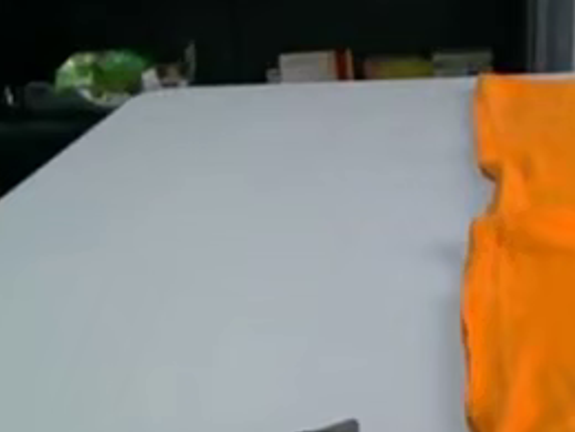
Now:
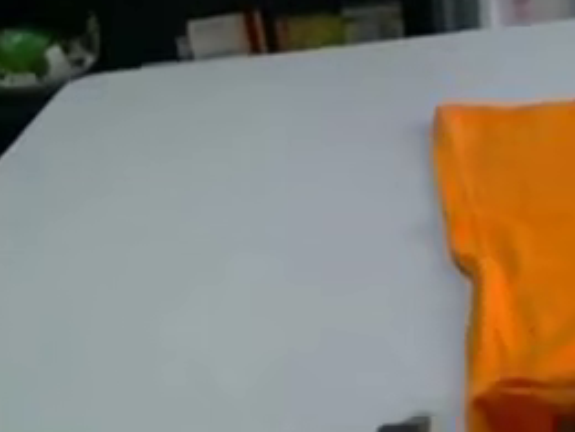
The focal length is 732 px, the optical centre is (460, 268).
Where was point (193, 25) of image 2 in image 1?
[285, 59]
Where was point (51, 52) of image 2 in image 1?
[147, 74]
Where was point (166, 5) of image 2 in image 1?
[263, 39]
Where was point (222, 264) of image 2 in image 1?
[241, 302]
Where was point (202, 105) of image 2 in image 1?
[262, 126]
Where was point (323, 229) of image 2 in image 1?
[366, 272]
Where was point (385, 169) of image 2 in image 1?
[448, 210]
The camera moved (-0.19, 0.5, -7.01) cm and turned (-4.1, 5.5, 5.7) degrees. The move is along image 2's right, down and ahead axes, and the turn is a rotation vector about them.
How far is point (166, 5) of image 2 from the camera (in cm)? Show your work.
Match in image 1: (263, 39)
Lens distortion: small
Without the rotation = (263, 39) rotated by (4.1, -5.5, -5.7) degrees = (153, -3)
Disparity in x = 153 - 166 = -13 px
Pixels from centre = 153 - 460 = -307 px
Depth = (focal length * move right - pixels from centre * move ahead) / disparity = (732 * (-0.19) - (-307) * (-7.01)) / (-13) = (-139.08 - 2152.07) / (-13) = -2291.15 / (-13) = 176.2 cm
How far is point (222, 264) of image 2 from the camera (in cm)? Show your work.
Match in image 1: (241, 302)
Lens distortion: small
Without the rotation = (241, 302) rotated by (4.1, -5.5, -5.7) degrees = (165, 276)
Disparity in x = 165 - 222 = -57 px
Pixels from centre = 165 - 460 = -295 px
Depth = (focal length * move right - pixels from centre * move ahead) / disparity = (732 * (-0.19) - (-295) * (-7.01)) / (-57) = (-139.08 - 2067.95) / (-57) = -2207.03 / (-57) = 38.7 cm
